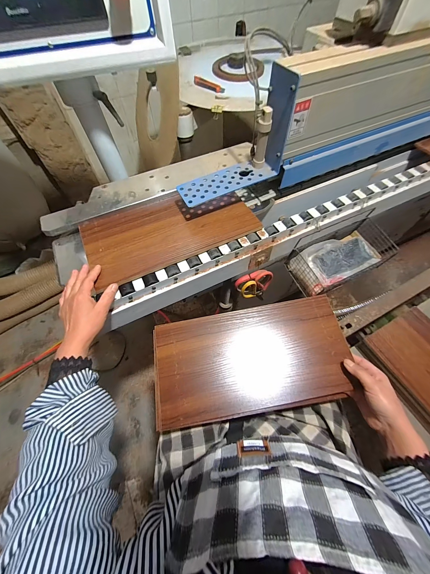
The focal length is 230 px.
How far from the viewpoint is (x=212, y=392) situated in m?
0.430

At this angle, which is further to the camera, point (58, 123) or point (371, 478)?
point (58, 123)

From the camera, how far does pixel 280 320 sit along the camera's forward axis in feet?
1.588

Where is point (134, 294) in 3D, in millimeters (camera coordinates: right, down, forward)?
(-165, 16, 465)

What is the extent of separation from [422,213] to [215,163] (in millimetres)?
1326

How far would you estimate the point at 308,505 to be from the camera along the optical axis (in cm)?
22.3

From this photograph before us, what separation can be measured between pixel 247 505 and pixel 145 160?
143.5 centimetres

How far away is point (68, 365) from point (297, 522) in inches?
13.78

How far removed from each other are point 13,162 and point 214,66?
125.5 cm

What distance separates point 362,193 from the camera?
1.955 feet

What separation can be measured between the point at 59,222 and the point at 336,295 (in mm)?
1543

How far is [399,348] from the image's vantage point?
1.820 feet

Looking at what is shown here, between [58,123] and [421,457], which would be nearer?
[421,457]

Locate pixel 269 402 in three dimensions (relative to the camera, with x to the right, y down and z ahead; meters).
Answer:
(0.103, 0.220, 0.428)

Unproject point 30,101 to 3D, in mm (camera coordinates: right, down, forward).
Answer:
(-1056, -1060, 1292)

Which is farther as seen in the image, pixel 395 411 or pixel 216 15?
pixel 216 15

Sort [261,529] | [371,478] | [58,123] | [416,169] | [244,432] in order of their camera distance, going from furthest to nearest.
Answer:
[58,123] → [416,169] → [244,432] → [371,478] → [261,529]

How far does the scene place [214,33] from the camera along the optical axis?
5.432 feet

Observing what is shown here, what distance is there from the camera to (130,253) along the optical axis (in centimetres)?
49.2

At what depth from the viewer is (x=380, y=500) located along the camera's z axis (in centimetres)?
23.0

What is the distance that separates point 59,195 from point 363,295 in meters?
2.626

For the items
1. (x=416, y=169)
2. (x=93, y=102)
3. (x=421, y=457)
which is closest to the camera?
(x=421, y=457)

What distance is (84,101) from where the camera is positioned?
51.2 cm
